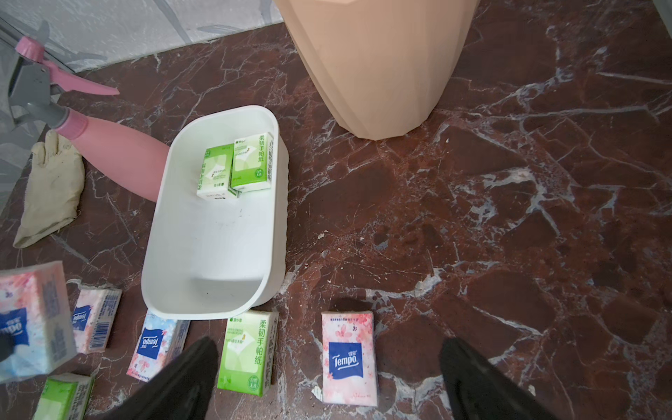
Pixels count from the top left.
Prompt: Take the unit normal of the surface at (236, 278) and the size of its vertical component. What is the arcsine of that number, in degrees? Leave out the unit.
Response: 89

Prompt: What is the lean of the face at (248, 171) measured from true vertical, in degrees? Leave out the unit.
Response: 86

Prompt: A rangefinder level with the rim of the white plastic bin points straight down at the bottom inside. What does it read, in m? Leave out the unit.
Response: 0.062

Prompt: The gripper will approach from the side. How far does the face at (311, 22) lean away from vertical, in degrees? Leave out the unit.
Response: 4

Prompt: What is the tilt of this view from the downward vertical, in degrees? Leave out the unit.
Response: 23

